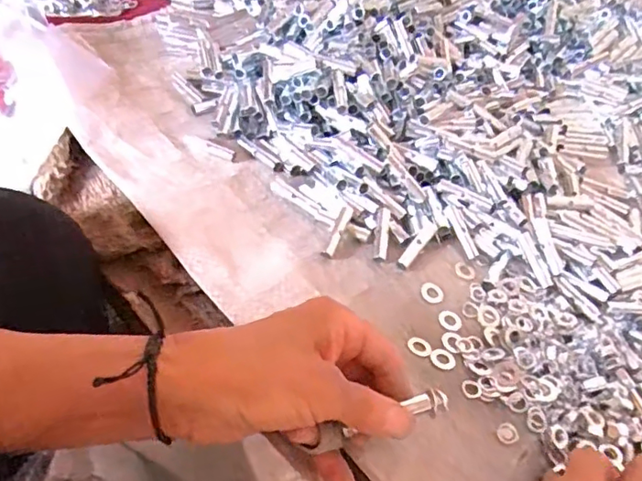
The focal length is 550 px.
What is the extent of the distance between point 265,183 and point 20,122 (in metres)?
0.244

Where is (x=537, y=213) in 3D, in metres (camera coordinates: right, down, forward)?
(0.164, -0.021, 0.421)

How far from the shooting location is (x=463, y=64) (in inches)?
21.13

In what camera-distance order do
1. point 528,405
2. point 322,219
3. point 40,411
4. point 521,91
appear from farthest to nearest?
point 521,91 → point 322,219 → point 528,405 → point 40,411

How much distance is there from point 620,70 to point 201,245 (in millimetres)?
481

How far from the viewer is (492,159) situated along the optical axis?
44.4 centimetres

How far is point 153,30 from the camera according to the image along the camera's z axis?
0.537m

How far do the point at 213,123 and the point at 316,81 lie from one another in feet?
0.307

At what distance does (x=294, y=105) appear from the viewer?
46.1 cm

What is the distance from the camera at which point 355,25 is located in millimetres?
491

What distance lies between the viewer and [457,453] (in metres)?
0.303

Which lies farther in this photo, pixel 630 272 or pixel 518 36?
pixel 518 36

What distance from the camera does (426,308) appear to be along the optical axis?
37.4 centimetres

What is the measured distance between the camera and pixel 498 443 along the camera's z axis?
311 millimetres

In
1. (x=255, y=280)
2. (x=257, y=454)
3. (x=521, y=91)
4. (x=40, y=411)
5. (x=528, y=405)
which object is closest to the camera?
(x=40, y=411)

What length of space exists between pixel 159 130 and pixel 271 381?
284mm

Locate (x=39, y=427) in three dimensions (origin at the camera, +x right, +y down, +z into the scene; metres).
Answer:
(-0.122, 0.081, 0.232)

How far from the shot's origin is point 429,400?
0.931 feet

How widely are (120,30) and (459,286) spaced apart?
40.0 cm

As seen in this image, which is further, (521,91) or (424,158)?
(521,91)

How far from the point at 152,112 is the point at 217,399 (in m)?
0.307

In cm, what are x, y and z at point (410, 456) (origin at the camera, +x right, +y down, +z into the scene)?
(4.8, 11.7, 29.7)

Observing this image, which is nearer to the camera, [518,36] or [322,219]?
[322,219]
